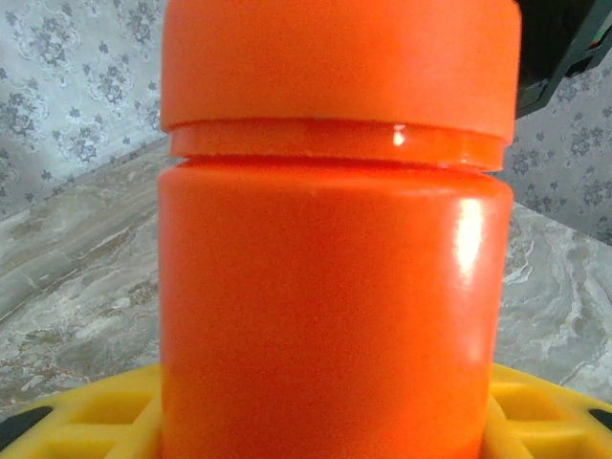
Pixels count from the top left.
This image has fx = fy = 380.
- Now find how far pixel 53,120 is from the bottle @ 330,287. I need it in mm. Answer in a sentence.
- That's roughly 525 mm.
- closest to cam between pixel 320,441 and pixel 53,120? Tell me briefly.
- Pixel 320,441, I think.
- How far is the bottle @ 330,287 from where the picture was taken (mm)? Tell me briefly.
- About 45 mm from the camera.
- Estimate the camera's range to pixel 535,364. I need it in mm. Tell me briefly.
- Close to 387 mm.
- What's the camera depth reading for pixel 17,205 (mm)? Tell me briefly.
- Somewhere near 455 mm.
- Is the gap between the camera and pixel 252,36 smaller than 20 mm? Reply YES or NO.
- NO
- So how far away from us is pixel 543,430 in this picture (mm)? Tell me briefly.
- About 57 mm.
- How far from the camera would you say pixel 297,56 is (mm)? Tell me briefly.
- 43 mm or so.
